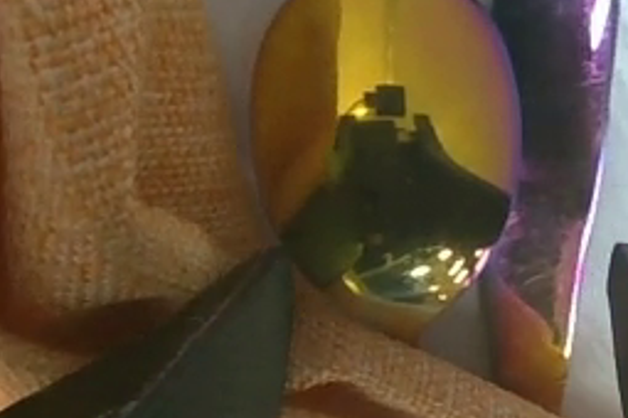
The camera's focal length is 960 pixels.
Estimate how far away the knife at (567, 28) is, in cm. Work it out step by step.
Actual span ≈ 1.8 cm
Opposite edges: (498, 26), (616, 30)
Apparent span = sqrt((616 - 498)^2 + (30 - 26)^2) = 118 px
Distance from the camera = focal length * actual span / apparent span = 960 * 1.8 / 118 = 14.6 cm
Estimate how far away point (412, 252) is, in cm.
14.6
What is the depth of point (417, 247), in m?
0.146
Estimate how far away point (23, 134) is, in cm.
11.1
